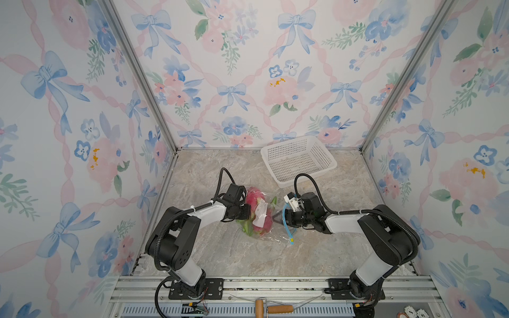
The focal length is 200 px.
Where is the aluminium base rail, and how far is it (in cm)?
(224, 297), 74.4 cm
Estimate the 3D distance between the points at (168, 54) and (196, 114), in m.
0.301
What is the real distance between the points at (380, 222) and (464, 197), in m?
0.363
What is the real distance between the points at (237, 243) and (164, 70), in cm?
84.1
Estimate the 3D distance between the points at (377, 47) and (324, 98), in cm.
28.5
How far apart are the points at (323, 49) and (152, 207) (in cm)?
110.0
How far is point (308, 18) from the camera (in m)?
0.760
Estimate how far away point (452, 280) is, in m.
0.697
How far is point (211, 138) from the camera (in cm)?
120.3
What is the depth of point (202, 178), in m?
1.086
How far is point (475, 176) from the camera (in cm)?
61.0
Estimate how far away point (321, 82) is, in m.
0.943
